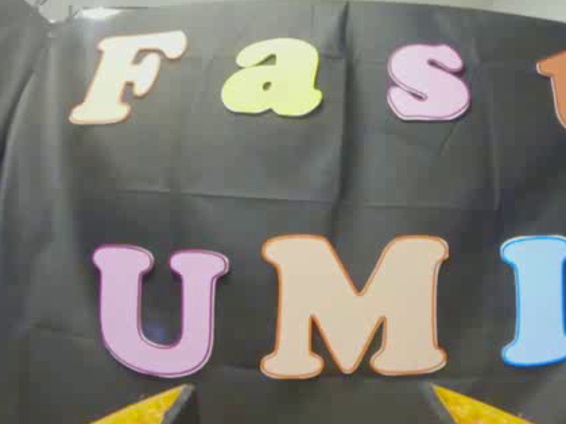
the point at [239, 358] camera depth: 84 cm
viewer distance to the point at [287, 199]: 91 cm
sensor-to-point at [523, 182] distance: 85 cm
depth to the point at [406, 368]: 79 cm
